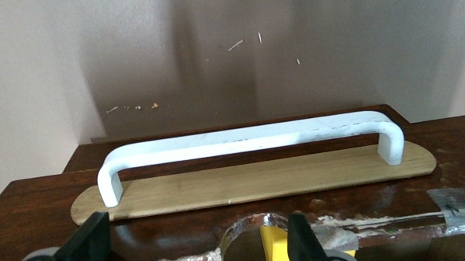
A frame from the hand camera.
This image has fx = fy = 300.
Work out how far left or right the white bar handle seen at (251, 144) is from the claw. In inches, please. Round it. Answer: The lateral offset of the white bar handle seen at (251, 144) from the gripper fingertips is 1 in to the right.
